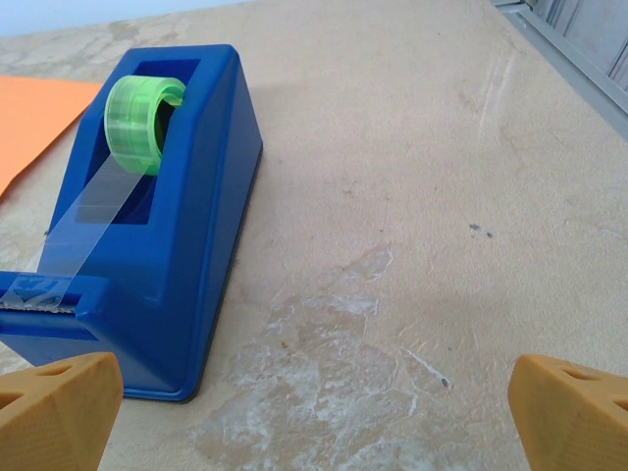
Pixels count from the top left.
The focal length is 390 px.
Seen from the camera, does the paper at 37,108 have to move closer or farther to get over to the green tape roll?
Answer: closer
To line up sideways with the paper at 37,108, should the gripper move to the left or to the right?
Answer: left
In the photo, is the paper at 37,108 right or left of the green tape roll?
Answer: left
